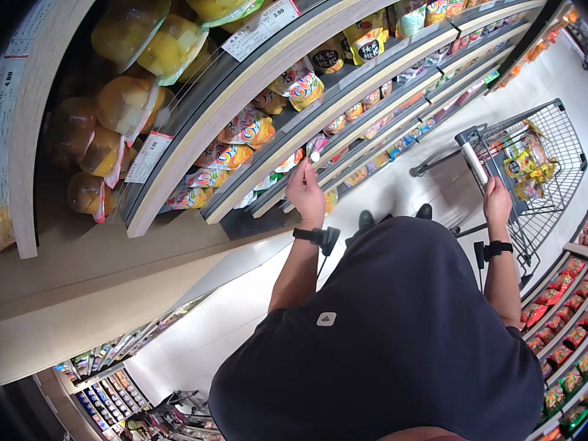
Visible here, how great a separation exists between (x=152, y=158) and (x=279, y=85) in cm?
22.4

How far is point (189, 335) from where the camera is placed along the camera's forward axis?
2125 mm

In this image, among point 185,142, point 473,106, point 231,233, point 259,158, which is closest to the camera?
point 185,142

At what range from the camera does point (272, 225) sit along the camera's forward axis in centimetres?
122.6

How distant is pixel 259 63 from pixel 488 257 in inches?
24.11

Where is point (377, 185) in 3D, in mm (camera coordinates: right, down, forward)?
(544, -230, 1401)

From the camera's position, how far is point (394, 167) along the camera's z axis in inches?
52.77

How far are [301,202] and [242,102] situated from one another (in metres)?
0.29

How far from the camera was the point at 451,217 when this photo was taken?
4.006 feet

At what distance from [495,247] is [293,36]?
584 mm

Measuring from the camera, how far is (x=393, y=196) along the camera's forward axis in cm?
138.0

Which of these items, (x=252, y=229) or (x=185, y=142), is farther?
(x=252, y=229)

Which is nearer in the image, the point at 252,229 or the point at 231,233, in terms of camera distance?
the point at 231,233

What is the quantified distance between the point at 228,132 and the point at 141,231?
23.5cm

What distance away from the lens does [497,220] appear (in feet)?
1.25

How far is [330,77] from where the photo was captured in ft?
1.30

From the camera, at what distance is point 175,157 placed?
0.26 m

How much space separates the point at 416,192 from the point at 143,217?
1.47m

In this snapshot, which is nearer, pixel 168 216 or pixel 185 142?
pixel 185 142

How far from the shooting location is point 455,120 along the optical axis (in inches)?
42.25

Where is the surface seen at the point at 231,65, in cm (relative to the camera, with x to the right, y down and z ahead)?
(-7.9, -19.0, 22.3)

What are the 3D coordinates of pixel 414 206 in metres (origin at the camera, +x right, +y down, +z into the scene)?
(0.791, -0.094, 1.337)

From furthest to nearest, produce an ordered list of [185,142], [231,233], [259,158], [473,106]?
[473,106] > [231,233] > [259,158] > [185,142]
